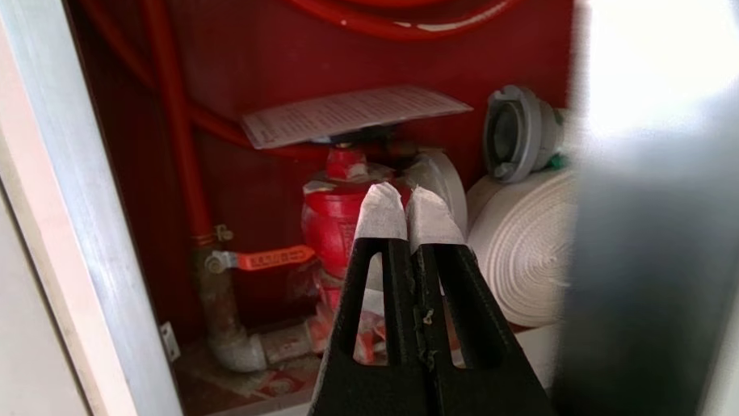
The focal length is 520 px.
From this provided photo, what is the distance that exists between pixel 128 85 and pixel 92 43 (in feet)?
0.152

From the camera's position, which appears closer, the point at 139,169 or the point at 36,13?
the point at 36,13

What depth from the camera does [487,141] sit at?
63.5 centimetres

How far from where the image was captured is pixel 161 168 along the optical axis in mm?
545

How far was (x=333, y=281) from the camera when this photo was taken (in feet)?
1.790

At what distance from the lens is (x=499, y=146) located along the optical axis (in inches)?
24.17

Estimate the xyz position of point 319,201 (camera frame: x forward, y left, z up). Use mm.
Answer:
(518, 48, 6)

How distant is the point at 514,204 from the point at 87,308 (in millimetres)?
501

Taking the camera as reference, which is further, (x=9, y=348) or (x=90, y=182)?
(x=9, y=348)

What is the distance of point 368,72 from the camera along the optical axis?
585 millimetres

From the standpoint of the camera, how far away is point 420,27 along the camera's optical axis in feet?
1.705

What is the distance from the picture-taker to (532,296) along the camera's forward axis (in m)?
0.615

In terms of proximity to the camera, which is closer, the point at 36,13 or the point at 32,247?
the point at 36,13

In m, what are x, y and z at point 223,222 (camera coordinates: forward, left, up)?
(0.598, 0.165, -0.017)

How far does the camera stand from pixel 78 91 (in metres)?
0.357

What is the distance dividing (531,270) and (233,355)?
1.136ft

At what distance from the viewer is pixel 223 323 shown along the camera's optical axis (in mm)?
545

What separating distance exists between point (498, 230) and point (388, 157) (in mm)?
145

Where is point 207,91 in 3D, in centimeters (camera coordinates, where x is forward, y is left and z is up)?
(54.2, 16.5, 11.9)

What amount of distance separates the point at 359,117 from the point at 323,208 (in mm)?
97

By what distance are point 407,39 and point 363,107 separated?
0.266 ft
